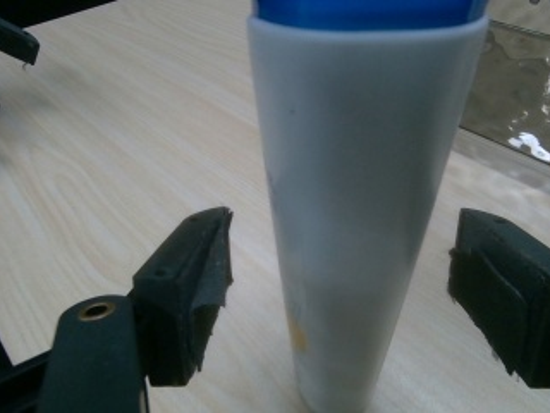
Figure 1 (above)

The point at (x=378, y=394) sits fifteen centimetres from the camera.
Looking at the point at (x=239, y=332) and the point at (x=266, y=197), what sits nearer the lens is the point at (x=239, y=332).
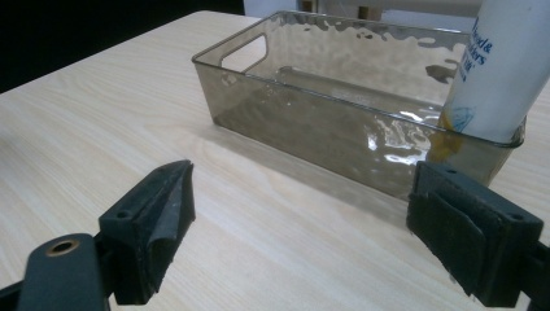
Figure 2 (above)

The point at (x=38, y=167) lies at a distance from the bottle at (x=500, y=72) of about forty centimetres.
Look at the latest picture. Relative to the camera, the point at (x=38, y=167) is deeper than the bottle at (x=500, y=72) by sixteen centimetres.
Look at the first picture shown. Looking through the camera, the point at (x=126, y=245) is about twenty-two centimetres away.
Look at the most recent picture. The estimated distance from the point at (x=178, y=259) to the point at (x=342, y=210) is thirteen centimetres.
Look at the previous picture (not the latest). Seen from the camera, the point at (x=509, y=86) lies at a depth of twenty-two centimetres.
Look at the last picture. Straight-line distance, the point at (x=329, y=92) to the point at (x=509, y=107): twenty-two centimetres.
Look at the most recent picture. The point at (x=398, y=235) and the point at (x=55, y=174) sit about thirty-three centimetres from each other.
